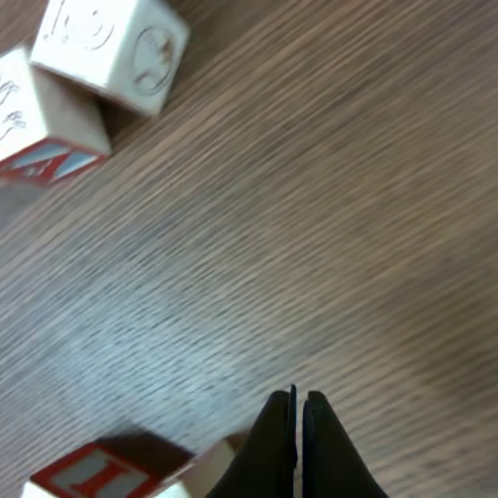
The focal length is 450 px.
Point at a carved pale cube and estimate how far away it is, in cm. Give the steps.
Position in the image: (31, 119)
Edges: (5, 55), (52, 180)
Size in pixels = √((52 - 5)² + (180 - 55)²) = 134 px
True size ≈ 4.1 cm
Depth = focal length · true size / size in pixels = 450 · 4.1 / 134 = 13.8 cm
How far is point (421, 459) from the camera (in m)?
0.13
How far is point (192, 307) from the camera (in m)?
0.15
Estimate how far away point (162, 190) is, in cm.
15.6
